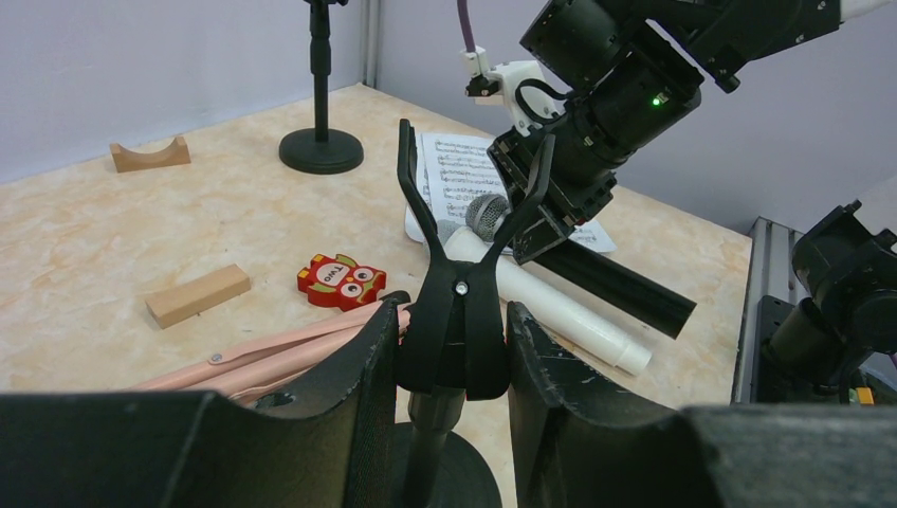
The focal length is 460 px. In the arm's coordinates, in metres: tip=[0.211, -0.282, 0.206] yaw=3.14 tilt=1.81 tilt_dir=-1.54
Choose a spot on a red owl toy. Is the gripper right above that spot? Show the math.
Red owl toy: at (341, 285)
Where the gripper would land: (456, 313)
Gap right in the picture: about -0.080 m
Gap up in the picture: about 0.201 m
Picture right, in the arm's axes = (cos(yaw), sin(yaw)) = (cos(3.14), sin(3.14)) = (-1.000, 0.002)
Picture up, in the arm's axes = (-sin(yaw), cos(yaw)) = (-0.002, -1.000)
Move = gap right * picture right + gap up * picture up = -0.080 * (-1.000, 0.002) + 0.201 * (-0.002, -1.000) = (0.080, -0.201) m
Target = tip + move = (0.211, -0.282) + (0.080, -0.201) = (0.291, -0.483) m
Distance to move = sqrt(0.080^2 + (-0.201)^2) = 0.216 m
Lined up (within 0.02 m)? 0.216 >= 0.02, so no
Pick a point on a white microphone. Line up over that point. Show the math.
White microphone: at (596, 336)
Where the gripper would land: (456, 313)
Gap right in the picture: about 0.143 m
Gap up in the picture: about 0.167 m (measured parallel to the ground, though from here the point appears below the landing spot)
Picture right, in the arm's axes = (cos(yaw), sin(yaw)) = (cos(3.14), sin(3.14)) = (-1.000, 0.002)
Picture up, in the arm's axes = (-sin(yaw), cos(yaw)) = (-0.002, -1.000)
Move = gap right * picture right + gap up * picture up = 0.143 * (-1.000, 0.002) + 0.167 * (-0.002, -1.000) = (-0.143, -0.167) m
Target = tip + move = (0.211, -0.282) + (-0.143, -0.167) = (0.068, -0.449) m
Distance to move = sqrt((-0.143)^2 + (-0.167)^2) = 0.220 m
Lined up already (within 0.02 m)? 0.220 >= 0.02, so no
